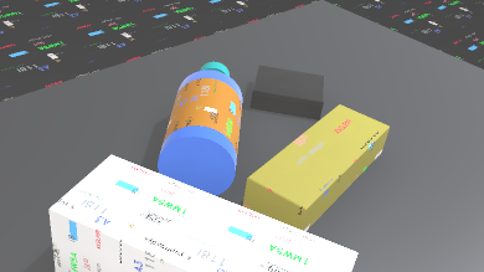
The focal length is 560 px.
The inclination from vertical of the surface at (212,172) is 0°.
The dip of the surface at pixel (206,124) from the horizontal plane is 7°.
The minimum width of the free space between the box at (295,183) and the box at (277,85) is 0.019 meters.
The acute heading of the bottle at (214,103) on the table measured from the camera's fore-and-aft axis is 2°.
